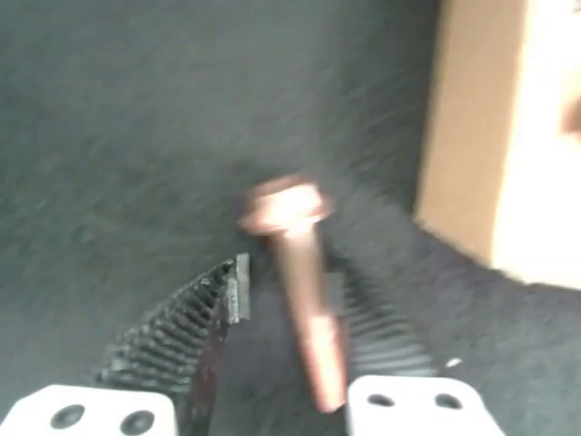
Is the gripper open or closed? The gripper is open, with a gap between its two fingers.
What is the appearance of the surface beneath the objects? The surface is dark grey or black.
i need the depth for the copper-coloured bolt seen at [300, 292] Depth: 10.6cm.
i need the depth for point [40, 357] Roughly 11.3cm.
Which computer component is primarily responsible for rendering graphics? The graphics processing unit (GPU)
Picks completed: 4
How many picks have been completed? 4 picks
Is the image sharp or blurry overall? Somewhat blurry
